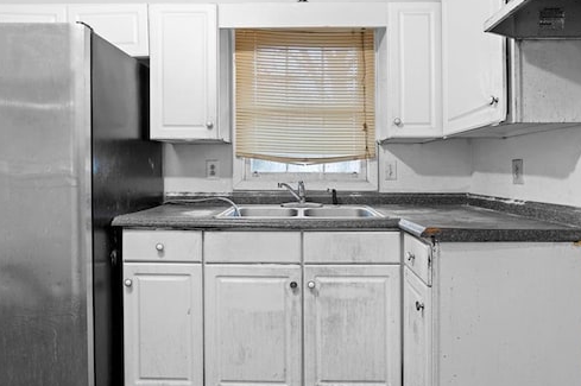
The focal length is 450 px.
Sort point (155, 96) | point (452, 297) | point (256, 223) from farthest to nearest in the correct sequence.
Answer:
point (155, 96) → point (256, 223) → point (452, 297)

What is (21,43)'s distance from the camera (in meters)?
1.73

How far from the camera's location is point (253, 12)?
2421 millimetres

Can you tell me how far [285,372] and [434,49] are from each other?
5.80 feet

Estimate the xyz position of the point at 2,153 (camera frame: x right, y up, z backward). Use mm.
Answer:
(-1123, 154, -1737)

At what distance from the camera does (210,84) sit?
2.36m

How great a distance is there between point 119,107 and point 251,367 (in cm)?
134

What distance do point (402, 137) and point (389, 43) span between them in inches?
19.9

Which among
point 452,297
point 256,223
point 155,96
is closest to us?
point 452,297

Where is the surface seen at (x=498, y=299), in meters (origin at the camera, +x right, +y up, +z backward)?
(0.72, -0.37, -1.56)

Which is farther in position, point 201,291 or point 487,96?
point 201,291

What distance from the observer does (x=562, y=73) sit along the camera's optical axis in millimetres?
1518

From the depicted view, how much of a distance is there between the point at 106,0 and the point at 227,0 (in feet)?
2.54

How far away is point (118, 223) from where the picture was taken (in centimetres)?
198

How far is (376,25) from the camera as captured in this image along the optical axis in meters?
2.41

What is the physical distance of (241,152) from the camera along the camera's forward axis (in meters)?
2.72

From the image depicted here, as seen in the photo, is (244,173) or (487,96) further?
(244,173)

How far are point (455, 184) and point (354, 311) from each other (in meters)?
1.19

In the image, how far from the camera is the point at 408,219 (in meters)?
1.89

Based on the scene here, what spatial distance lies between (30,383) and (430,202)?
2.21 meters

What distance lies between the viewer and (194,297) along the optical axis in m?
2.02

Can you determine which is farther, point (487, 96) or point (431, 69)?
point (431, 69)

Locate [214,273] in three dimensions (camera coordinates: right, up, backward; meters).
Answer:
(-0.34, -0.36, -2.02)
